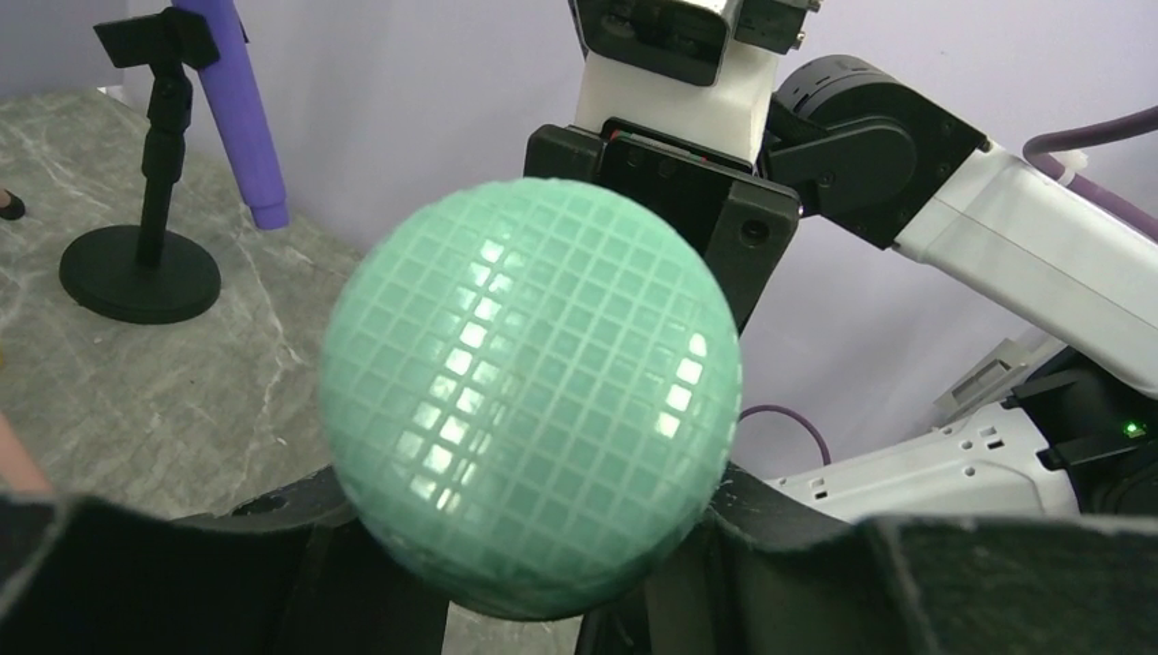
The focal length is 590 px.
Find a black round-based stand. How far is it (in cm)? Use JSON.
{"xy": [163, 294], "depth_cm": 47.9}
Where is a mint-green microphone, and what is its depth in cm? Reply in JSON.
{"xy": [533, 347], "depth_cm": 6.8}
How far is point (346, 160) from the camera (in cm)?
66.0
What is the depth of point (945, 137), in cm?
23.2
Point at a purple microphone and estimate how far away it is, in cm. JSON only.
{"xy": [227, 78], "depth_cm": 38.7}
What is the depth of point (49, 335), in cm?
42.4
